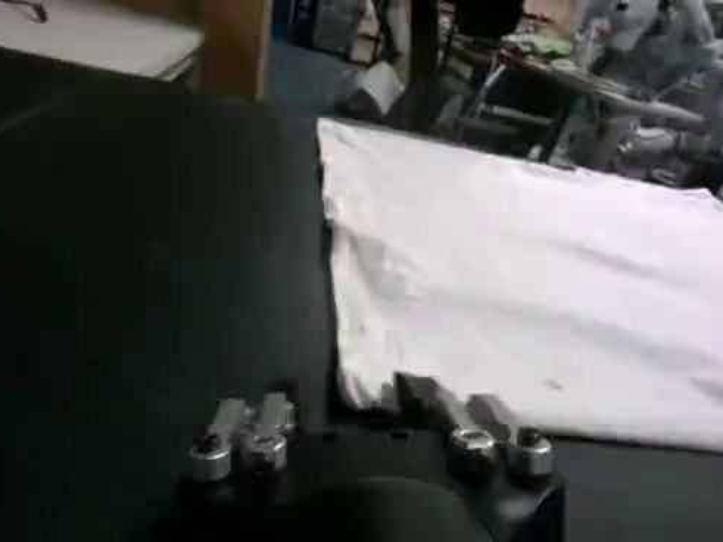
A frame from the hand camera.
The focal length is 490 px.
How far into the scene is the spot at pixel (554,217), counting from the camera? around 0.513 meters
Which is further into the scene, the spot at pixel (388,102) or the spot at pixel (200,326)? the spot at pixel (388,102)
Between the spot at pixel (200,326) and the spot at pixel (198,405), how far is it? around 0.055 meters
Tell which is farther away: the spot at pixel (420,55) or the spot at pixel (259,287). the spot at pixel (420,55)
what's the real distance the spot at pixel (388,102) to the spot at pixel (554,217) around 3.397 meters
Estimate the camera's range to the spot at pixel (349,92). around 4.156 meters
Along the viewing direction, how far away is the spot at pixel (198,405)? around 0.215 meters
